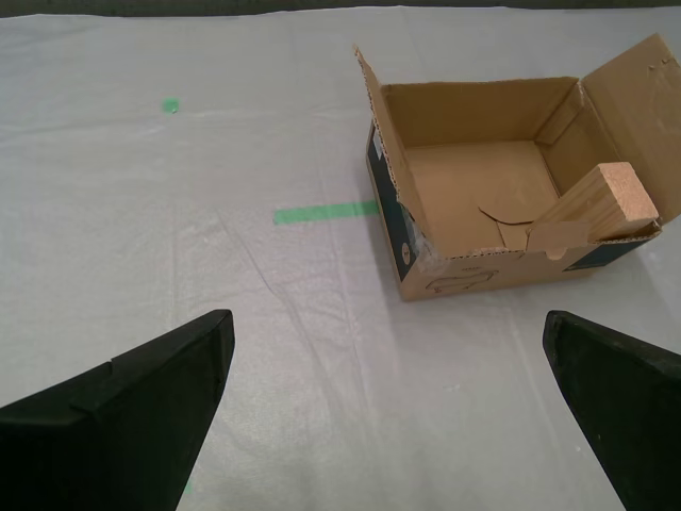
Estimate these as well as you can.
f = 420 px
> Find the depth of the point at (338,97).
I'd estimate 46.7 centimetres.
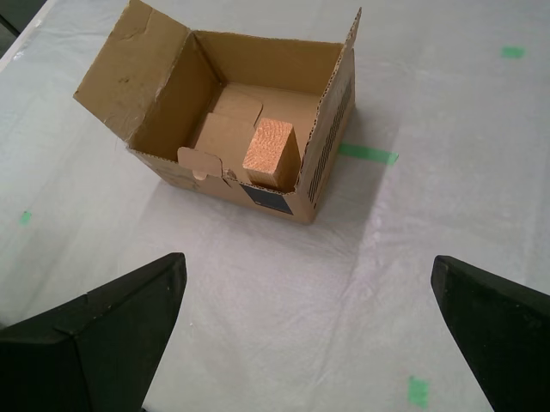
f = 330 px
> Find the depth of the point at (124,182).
I'd estimate 46.8 centimetres.
